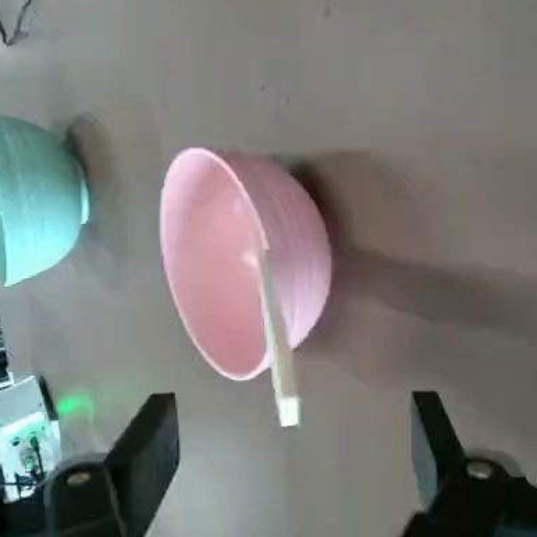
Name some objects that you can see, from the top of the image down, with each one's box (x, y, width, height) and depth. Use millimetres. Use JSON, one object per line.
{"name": "pink bowl", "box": [160, 147, 171, 233], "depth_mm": 318}
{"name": "white stick", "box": [259, 249, 41, 178], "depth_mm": 125}

